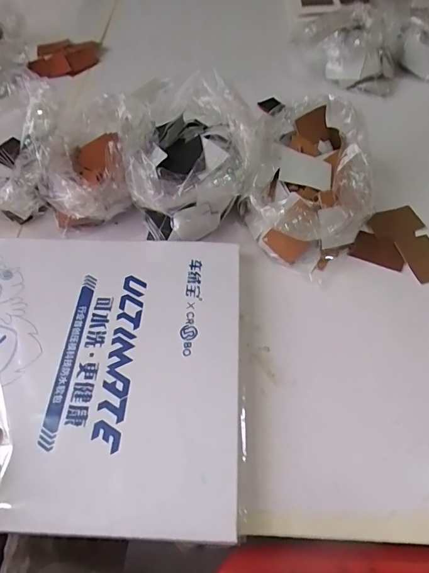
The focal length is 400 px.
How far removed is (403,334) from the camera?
43.5cm

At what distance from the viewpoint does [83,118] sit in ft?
1.946

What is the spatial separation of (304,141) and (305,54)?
284 mm

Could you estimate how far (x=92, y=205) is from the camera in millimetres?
502

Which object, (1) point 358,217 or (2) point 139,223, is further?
(2) point 139,223

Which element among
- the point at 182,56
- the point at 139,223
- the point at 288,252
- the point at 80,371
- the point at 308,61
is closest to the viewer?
the point at 80,371

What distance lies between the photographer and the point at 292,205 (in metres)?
0.465

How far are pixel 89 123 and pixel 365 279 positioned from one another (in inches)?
18.34

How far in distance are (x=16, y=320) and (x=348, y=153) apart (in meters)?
0.436

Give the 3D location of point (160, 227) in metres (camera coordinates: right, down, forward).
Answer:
(-0.068, -0.073, 0.496)

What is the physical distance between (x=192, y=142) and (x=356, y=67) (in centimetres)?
36.2

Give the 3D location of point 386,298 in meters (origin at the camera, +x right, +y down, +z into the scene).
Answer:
(0.199, 0.013, 0.460)

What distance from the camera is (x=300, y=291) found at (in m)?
0.464

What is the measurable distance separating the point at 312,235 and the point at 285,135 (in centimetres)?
16.5

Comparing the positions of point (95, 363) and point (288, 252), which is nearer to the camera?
point (95, 363)

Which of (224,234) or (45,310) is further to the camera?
(224,234)

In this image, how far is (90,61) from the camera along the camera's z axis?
0.787 metres

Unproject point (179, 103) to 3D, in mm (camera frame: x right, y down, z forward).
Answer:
(-48, -253, 551)

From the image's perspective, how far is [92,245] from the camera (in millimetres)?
480

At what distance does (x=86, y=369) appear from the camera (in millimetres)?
395

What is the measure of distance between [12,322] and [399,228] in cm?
47.8

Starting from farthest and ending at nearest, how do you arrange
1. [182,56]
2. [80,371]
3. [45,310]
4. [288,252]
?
1. [182,56]
2. [288,252]
3. [45,310]
4. [80,371]

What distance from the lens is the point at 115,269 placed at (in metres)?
0.458
